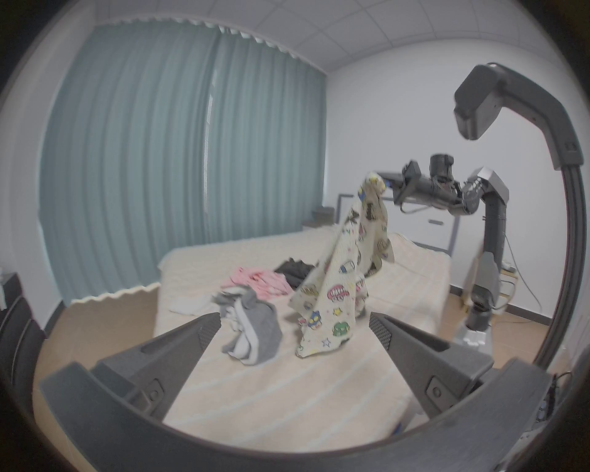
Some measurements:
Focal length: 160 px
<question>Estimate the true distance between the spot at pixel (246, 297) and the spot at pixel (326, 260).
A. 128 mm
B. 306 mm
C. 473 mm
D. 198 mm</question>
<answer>B. 306 mm</answer>
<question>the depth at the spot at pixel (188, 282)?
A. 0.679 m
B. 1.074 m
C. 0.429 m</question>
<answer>A. 0.679 m</answer>
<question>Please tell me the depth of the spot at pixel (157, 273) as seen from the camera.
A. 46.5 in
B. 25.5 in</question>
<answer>A. 46.5 in</answer>
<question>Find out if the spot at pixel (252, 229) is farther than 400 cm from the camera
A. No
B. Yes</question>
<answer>A. No</answer>
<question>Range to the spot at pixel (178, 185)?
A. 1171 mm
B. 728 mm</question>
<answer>A. 1171 mm</answer>
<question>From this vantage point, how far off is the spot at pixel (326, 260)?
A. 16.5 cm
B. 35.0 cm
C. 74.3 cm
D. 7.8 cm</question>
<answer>B. 35.0 cm</answer>
